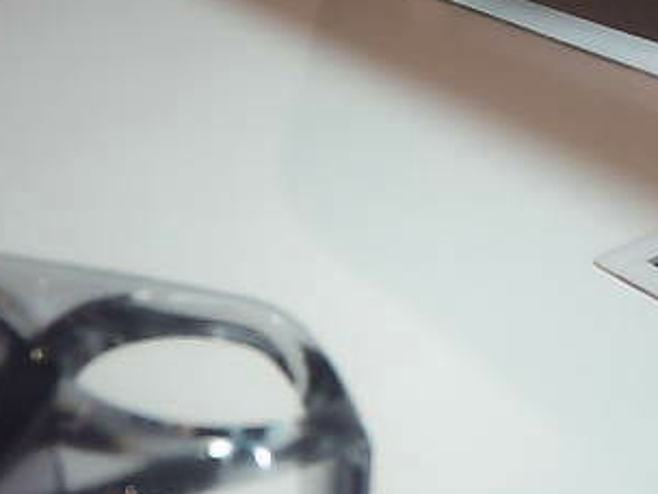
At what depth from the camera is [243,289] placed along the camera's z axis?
1.081ft

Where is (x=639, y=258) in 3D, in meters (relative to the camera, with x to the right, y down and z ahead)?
(0.107, 0.004, 0.332)

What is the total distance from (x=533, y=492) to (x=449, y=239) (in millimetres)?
132

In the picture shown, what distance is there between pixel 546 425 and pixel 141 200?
0.651 feet

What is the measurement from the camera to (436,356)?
0.29 meters

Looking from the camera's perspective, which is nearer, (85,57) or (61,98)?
(61,98)

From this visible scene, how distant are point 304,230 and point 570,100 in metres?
0.17

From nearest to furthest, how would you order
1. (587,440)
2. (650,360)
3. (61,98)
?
(587,440)
(650,360)
(61,98)

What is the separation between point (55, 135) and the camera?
0.45 m

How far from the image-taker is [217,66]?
0.53 meters

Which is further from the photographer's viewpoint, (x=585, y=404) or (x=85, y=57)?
(x=85, y=57)

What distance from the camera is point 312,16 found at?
0.60 metres

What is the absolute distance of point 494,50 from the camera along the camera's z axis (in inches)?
20.97

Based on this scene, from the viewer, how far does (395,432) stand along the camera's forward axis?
261 millimetres

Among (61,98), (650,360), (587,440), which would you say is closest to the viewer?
(587,440)

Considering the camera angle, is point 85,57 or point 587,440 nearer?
point 587,440

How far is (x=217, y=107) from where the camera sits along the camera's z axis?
0.48 meters

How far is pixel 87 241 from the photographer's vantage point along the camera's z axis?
0.36 metres

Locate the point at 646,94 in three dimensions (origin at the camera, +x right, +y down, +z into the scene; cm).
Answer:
(15.4, -7.4, 46.9)

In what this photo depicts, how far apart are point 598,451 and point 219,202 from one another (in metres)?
0.19

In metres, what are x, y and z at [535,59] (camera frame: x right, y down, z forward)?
(0.110, -0.100, 0.520)

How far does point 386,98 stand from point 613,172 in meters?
0.13

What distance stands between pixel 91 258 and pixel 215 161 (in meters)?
0.09
